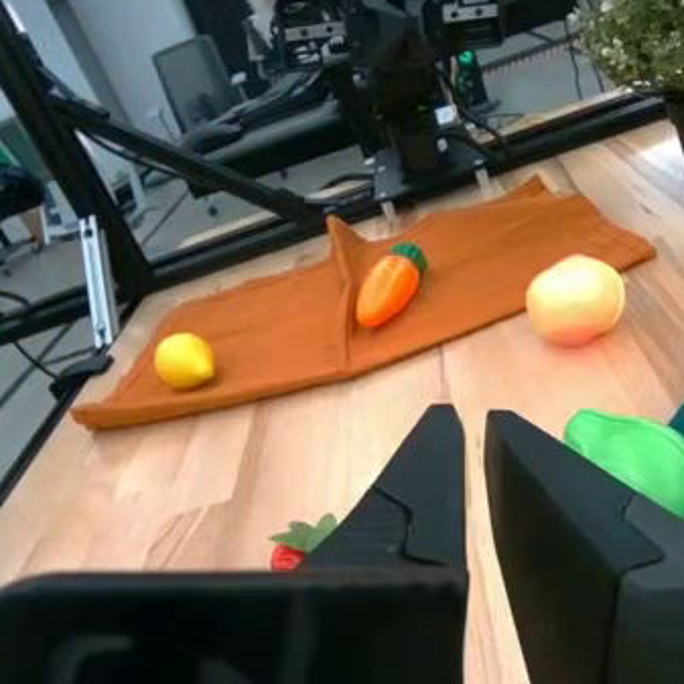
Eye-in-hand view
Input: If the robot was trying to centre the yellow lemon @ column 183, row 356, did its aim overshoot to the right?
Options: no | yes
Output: yes
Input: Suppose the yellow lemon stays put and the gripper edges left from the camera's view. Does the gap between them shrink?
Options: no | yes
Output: yes
